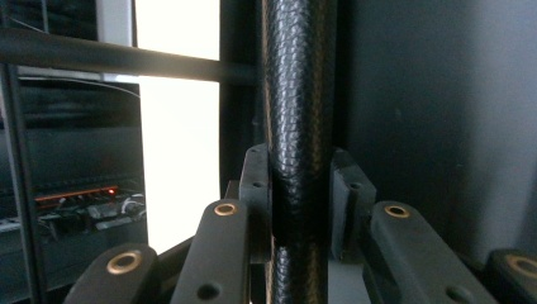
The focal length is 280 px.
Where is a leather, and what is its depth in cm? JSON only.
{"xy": [299, 20], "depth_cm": 8.5}
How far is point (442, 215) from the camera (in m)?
0.120
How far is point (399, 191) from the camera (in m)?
0.132
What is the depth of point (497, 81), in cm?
10.1
